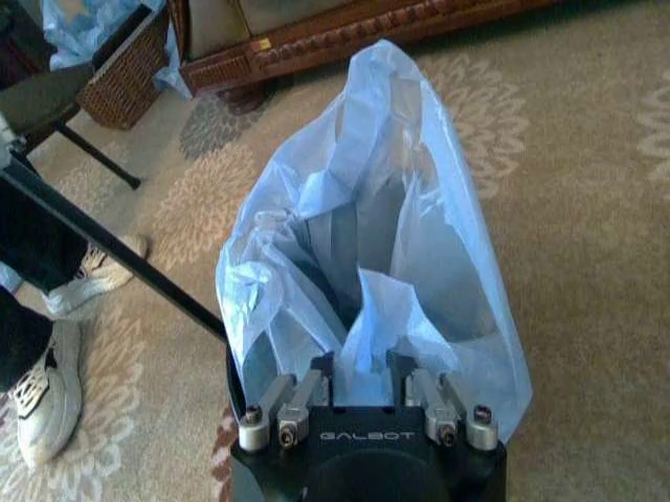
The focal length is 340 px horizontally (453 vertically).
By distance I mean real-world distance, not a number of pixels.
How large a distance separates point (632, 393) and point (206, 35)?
1.017 metres

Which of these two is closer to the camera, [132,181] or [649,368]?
[649,368]

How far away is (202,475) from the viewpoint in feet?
1.746

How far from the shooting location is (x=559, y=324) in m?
0.455

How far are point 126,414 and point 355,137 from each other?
62.7cm

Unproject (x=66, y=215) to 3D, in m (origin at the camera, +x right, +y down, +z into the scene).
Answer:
(-0.324, -0.038, 0.404)

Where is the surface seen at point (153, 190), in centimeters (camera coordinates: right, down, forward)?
(-56.3, -15.4, 103.3)

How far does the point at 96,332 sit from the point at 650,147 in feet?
3.672

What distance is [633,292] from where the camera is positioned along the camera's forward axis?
1.443ft

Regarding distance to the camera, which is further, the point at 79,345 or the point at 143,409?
the point at 79,345

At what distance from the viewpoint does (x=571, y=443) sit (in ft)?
1.288

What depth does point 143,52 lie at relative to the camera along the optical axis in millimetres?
1303

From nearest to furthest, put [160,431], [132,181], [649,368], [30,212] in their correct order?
[649,368]
[160,431]
[30,212]
[132,181]

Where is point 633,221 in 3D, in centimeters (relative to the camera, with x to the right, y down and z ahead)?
(42.1, -4.0, 48.2)

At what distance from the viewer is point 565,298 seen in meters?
0.467

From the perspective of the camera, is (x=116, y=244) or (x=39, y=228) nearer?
(x=116, y=244)

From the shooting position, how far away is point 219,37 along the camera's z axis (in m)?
0.887

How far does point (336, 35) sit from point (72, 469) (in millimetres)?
858

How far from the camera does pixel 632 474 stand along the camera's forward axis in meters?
0.361

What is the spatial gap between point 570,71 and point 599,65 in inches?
1.81

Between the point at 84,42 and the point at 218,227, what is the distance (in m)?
0.925

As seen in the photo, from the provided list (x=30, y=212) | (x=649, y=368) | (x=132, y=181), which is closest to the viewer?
(x=649, y=368)

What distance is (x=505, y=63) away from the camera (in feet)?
2.381
